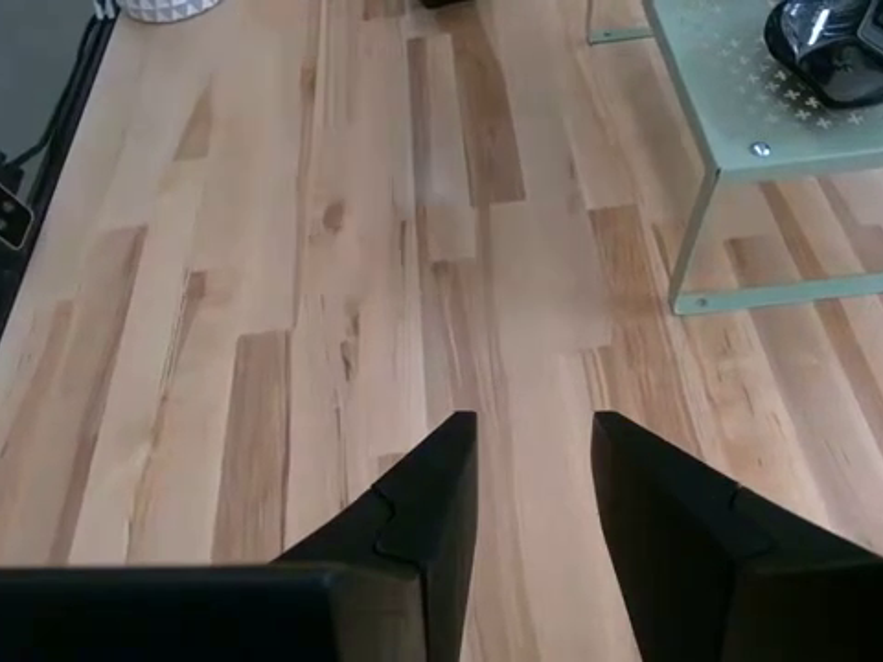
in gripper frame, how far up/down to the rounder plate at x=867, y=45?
up by 8.5 cm
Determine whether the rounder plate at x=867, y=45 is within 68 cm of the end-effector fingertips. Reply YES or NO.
YES
